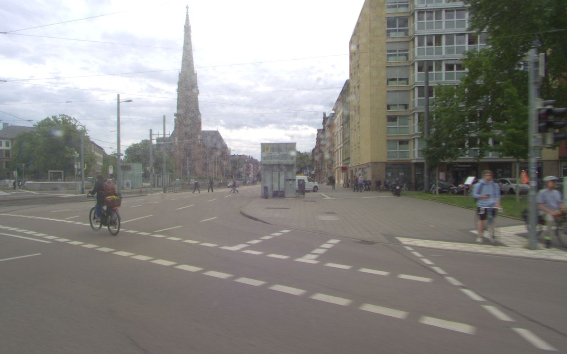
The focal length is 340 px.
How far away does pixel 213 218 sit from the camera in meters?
13.7

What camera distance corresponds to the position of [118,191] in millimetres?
9402

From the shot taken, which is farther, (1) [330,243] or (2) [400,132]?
(2) [400,132]

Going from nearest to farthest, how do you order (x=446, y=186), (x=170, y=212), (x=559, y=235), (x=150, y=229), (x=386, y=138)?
(x=559, y=235), (x=150, y=229), (x=170, y=212), (x=446, y=186), (x=386, y=138)

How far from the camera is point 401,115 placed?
129 feet

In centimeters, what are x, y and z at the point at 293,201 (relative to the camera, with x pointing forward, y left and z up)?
(2328, -69, -164)

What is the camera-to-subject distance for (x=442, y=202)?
19.1 m

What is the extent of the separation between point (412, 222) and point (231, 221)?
677 centimetres

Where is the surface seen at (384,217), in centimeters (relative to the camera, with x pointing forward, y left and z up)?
(1438, -420, -161)

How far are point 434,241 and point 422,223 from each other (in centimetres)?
316

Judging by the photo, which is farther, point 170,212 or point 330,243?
point 170,212

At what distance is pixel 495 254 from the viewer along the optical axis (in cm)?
791

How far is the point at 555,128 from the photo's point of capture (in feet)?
25.5

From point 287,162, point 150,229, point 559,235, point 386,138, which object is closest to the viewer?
point 559,235

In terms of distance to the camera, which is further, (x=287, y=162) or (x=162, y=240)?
(x=287, y=162)

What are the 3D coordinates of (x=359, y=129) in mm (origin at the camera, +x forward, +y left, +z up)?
(47925, -10578, 6341)

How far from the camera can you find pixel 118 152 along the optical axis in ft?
98.8

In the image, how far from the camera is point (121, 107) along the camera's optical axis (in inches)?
1199

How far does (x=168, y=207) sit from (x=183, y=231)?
9401 mm

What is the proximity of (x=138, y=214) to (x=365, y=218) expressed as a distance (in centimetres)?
987

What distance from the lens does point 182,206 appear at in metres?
19.2

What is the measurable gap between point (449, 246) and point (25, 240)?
424 inches

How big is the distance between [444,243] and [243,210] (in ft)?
31.6
